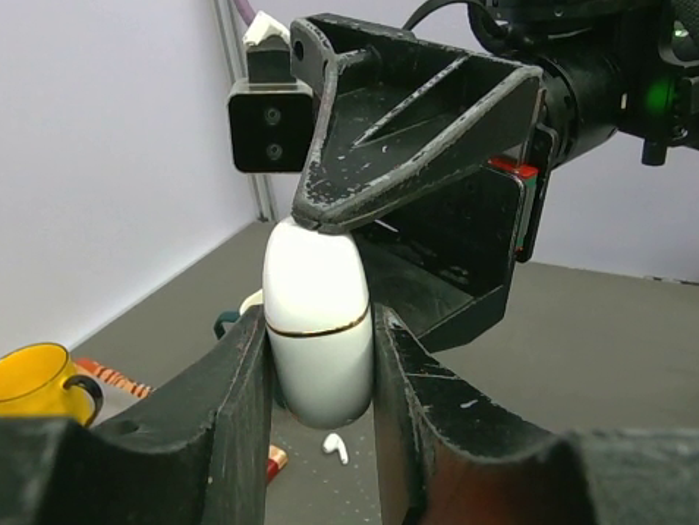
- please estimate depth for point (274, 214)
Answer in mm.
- Roughly 1073 millimeters.
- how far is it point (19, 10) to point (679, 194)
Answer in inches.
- Looks like 32.2 inches.
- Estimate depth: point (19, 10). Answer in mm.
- It's roughly 637 millimeters from the lens.
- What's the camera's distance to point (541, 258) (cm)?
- 83.9 centimeters or so.
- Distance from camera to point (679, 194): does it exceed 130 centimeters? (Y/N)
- N.
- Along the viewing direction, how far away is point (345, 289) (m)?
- I'd say 0.119 meters.
